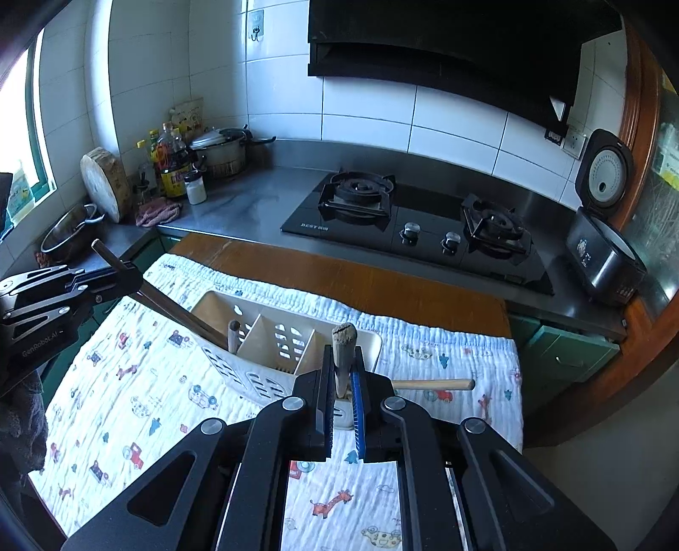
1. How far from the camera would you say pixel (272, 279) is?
49.1 cm
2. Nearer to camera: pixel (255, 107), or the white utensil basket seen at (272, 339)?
the white utensil basket seen at (272, 339)
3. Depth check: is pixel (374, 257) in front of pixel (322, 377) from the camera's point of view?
nope
